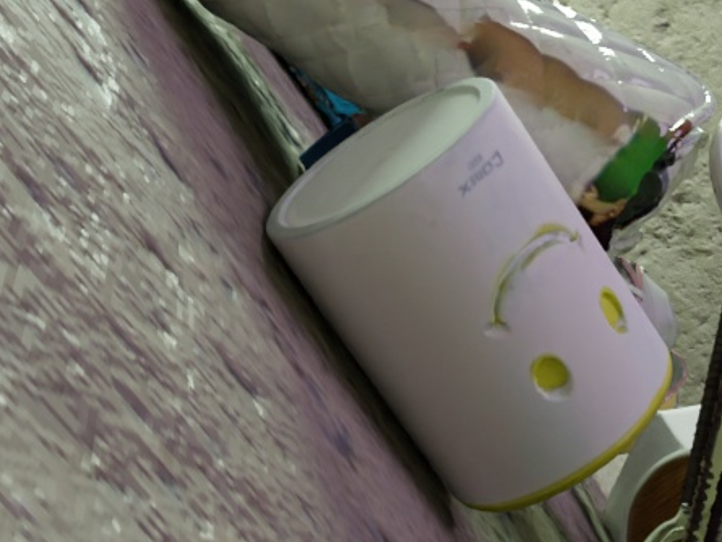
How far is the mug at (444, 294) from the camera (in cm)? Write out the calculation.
Endpoints: (359, 130), (600, 469)
True size ≈ 12.6 cm
Apparent size = √((600 - 359)² + (469 - 130)²) = 416 px
Focal length ≈ 1490 px
Depth = focal length × true size / apparent size = 1490 × 12.6 / 416 = 45.1 cm
